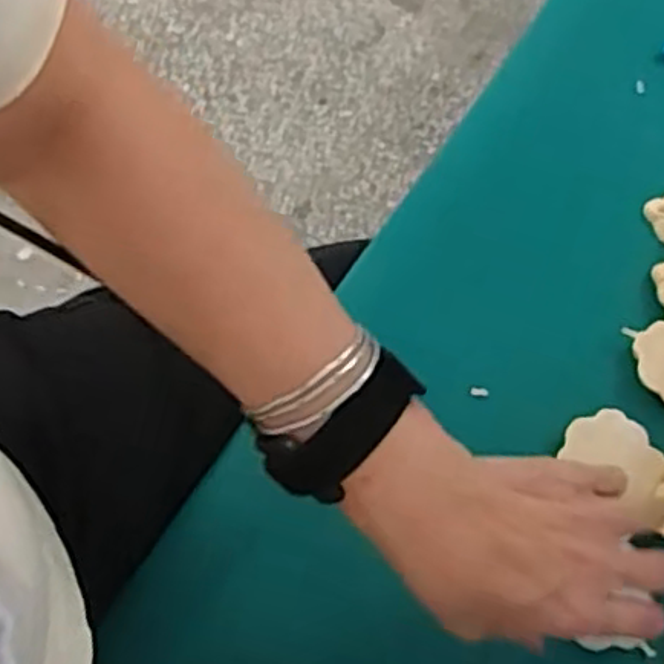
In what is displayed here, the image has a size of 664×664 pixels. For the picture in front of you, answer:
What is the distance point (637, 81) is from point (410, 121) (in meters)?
0.909

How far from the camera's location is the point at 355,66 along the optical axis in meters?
1.557

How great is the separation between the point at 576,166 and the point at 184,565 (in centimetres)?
33.9

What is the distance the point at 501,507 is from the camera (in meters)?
0.364

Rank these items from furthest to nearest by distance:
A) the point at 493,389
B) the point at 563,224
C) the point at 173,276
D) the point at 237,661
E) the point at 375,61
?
1. the point at 375,61
2. the point at 563,224
3. the point at 493,389
4. the point at 237,661
5. the point at 173,276

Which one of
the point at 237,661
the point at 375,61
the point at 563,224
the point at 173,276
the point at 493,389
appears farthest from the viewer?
the point at 375,61

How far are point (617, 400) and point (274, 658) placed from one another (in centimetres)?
22.6

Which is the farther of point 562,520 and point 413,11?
point 413,11

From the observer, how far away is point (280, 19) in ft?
5.236

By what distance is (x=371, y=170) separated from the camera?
4.767ft

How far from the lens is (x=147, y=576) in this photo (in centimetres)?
46.6

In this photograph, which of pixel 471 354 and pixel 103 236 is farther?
pixel 471 354

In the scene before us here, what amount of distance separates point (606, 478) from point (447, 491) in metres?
0.082

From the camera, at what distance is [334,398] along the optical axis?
0.348 m

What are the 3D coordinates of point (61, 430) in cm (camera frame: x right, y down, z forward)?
(-13.2, 4.9, 47.3)

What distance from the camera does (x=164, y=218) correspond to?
33.0 centimetres

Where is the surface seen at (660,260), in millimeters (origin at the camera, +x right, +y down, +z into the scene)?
(196, -43, 545)

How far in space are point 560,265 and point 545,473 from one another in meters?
0.202

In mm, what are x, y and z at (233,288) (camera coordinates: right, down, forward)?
(-34, -15, 338)

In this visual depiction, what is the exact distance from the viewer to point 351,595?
464 mm

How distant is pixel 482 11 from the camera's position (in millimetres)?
1597

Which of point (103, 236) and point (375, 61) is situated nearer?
point (103, 236)

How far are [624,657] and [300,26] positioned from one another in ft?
4.404
